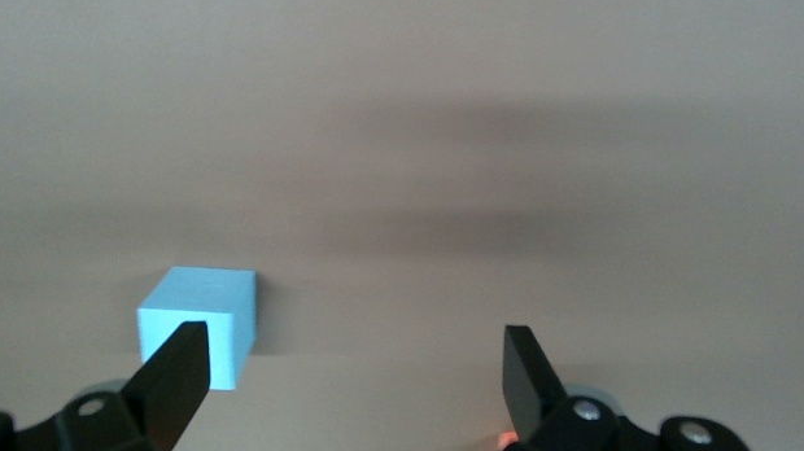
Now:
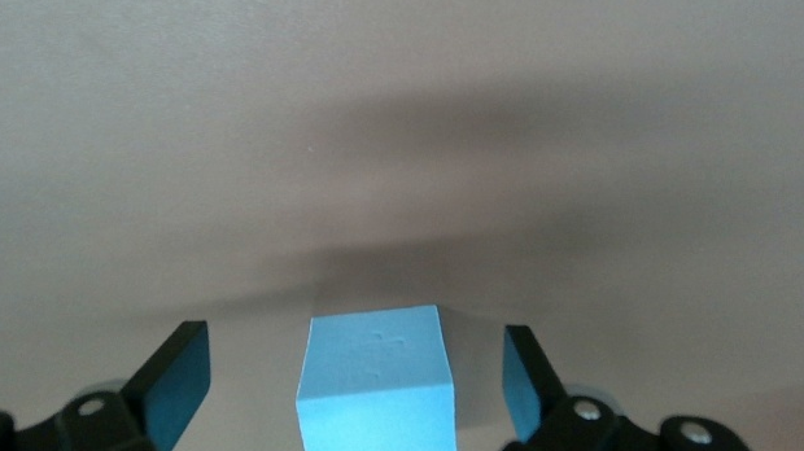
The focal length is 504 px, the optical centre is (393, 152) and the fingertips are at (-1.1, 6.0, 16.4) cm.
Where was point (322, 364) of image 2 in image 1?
[164, 292]
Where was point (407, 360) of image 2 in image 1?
[217, 298]
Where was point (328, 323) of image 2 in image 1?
[180, 270]
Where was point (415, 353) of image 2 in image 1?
[224, 295]
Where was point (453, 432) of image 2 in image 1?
[243, 352]
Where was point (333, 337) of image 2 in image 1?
[179, 279]
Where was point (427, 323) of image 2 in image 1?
[241, 280]
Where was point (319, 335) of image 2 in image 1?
[171, 276]
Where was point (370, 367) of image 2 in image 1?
[191, 298]
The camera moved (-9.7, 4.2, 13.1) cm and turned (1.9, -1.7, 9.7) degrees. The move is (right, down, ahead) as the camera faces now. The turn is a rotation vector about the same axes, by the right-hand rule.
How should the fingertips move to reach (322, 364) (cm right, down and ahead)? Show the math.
Match in image 1: (164, 292)
Lens distortion: small
Without the rotation = (164, 292) rotated by (-1.9, 1.7, -9.7) degrees = (207, 344)
Parallax in x = 207 - 322 = -115 px
Pixels from centre = 207 - 393 = -186 px
Depth = (focal length · move right - pixels from centre · move ahead) / parallax = (504 · (-9.7) - (-186) · 13.1) / (-115) = (-4888.8 - (-2436.6)) / (-115) = -2452.2 / (-115) = 21.3 cm
Right of the camera = (x - centre x) · depth / focal length = (322 - 393) · 21.3 / 504 = -3.0 cm
Down from the camera = (y - centre y) · depth / focal length = (364 - 152) · 21.3 / 504 = 9.0 cm
Offset = (right, down, depth) - fingertips = (-3.0, 9.0, 21.3) - (-1.1, 6.0, 16.4) = (-1.9, 3.0, 4.9) cm
If I closed now, would that point be between the fingertips? no
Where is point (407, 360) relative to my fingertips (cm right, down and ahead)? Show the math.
Match in image 1: (217, 298)
Lens distortion: small
Without the rotation = (217, 298) rotated by (-1.9, 1.7, -9.7) degrees = (260, 341)
Parallax in x = 260 - 407 = -147 px
Pixels from centre = 260 - 393 = -133 px
Depth = (focal length · move right - pixels from centre · move ahead) / parallax = (504 · (-9.7) - (-133) · 13.1) / (-147) = (-4888.8 - (-1742.3)) / (-147) = -3146.5 / (-147) = 21.4 cm
Right of the camera = (x - centre x) · depth / focal length = (407 - 393) · 21.4 / 504 = 0.6 cm
Down from the camera = (y - centre y) · depth / focal length = (360 - 152) · 21.4 / 504 = 8.8 cm
Offset = (right, down, depth) - fingertips = (0.6, 8.8, 21.4) - (-1.1, 6.0, 16.4) = (1.7, 2.8, 5.0) cm
If I closed now, would that point be between the fingertips? no
